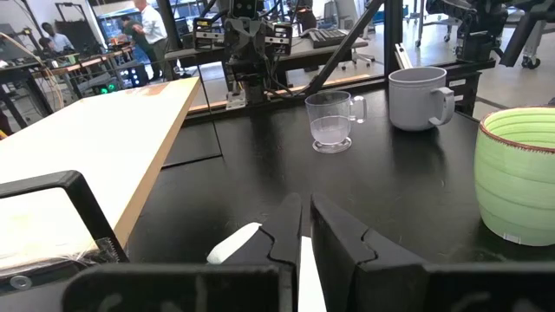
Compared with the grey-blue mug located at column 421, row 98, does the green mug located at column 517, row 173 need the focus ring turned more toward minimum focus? Yes.
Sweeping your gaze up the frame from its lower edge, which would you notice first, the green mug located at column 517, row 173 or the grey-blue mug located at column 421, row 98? The green mug.
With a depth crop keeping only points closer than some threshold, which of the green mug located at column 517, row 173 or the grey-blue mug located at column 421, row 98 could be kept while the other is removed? The green mug.
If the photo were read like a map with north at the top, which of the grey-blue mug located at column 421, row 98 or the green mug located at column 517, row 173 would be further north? The grey-blue mug.
